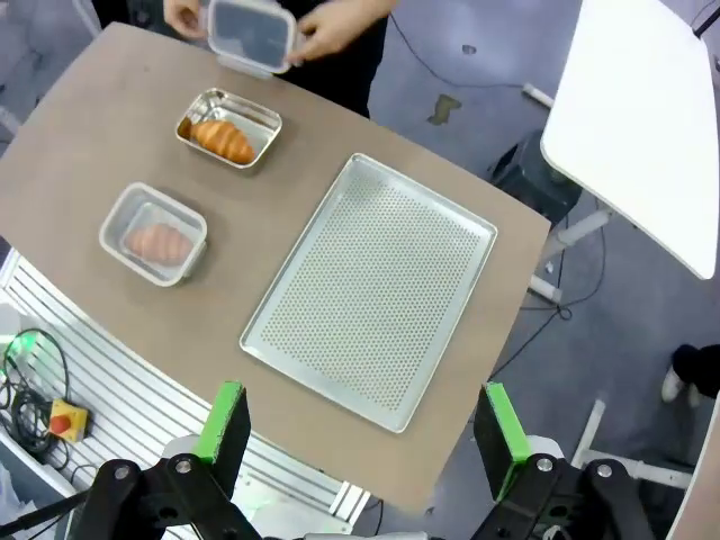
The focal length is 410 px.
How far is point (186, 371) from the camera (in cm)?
63.2
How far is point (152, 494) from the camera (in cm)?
8.0
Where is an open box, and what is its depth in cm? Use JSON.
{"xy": [227, 126], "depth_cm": 68.6}
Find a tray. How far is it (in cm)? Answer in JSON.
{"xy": [371, 287], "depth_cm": 68.8}
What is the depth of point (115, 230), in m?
0.636
